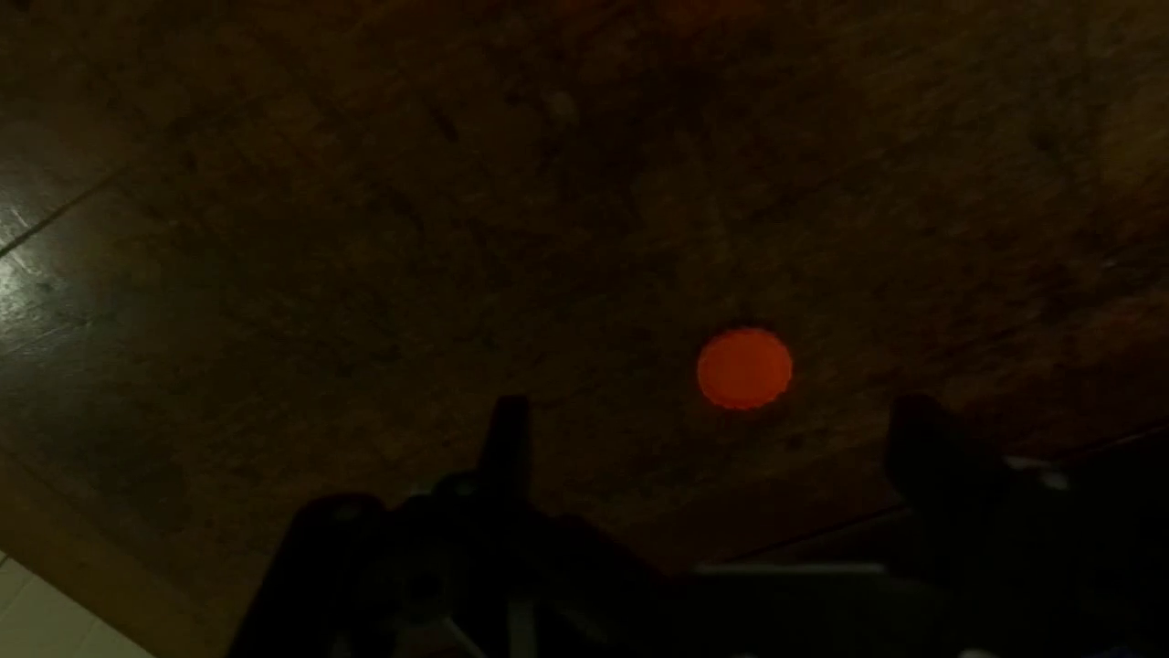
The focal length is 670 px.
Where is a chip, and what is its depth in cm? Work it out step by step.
Location: (744, 367)
Endpoints: (696, 368), (793, 368)
Span in pixels = 793 - 696 = 97 px
Actual span ≈ 3.2 cm
Depth = focal length × actual span / span in pixels = 670 × 3.2 / 97 = 22.1 cm
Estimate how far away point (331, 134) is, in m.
0.193
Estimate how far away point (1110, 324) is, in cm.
21.6
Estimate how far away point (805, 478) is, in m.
0.257
